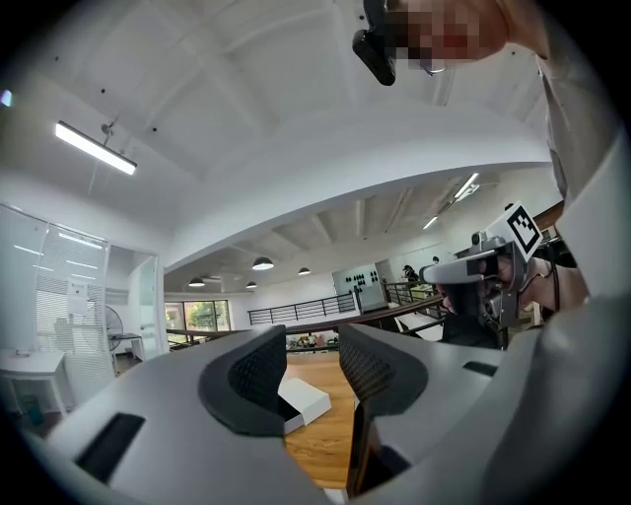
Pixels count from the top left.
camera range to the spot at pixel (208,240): 6.0ft.
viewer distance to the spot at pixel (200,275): 14.9ft.
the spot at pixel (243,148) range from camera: 6.8ft.
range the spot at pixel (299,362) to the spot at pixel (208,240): 6.2ft.
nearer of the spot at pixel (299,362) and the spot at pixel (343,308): The spot at pixel (299,362).
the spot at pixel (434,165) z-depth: 3.9ft.
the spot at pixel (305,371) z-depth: 2.7ft.
